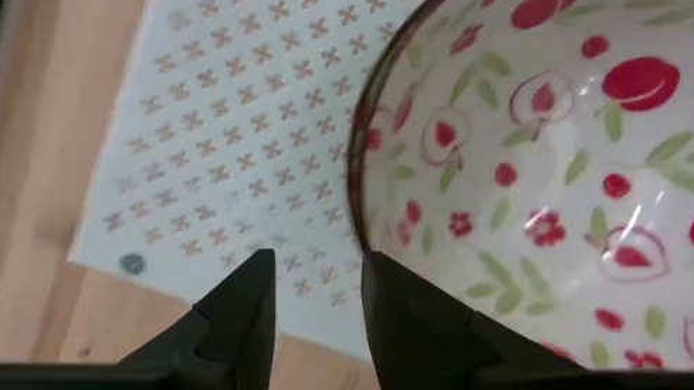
Query: How much reach is still needed along the approach axis to get level with the flowered bowl at (541, 172)?
(1) 4.1 cm
(2) 2.2 cm
(3) 7.5 cm
Result: (1)
Query: What lateral offset do the fingertips have to make up to be aligned with the flowered bowl at (541, 172)?
(1) left by 7.0 cm
(2) right by 7.0 cm
Result: (2)
Query: How far up or down in the gripper frame must the TCP shift to be aligned with the flowered bowl at (541, 172)?
Result: Up by 1.3 cm
